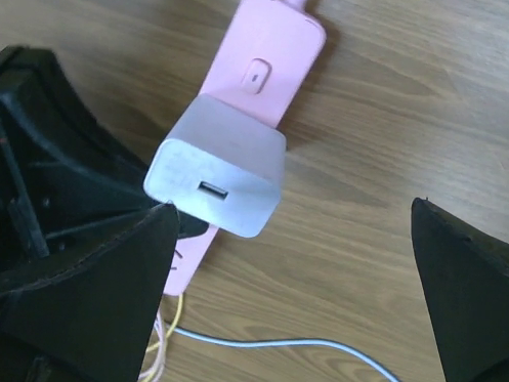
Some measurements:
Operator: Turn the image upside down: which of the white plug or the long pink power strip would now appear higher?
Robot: The white plug
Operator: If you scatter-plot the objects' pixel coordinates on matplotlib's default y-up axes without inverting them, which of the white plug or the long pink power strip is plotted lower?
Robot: The long pink power strip
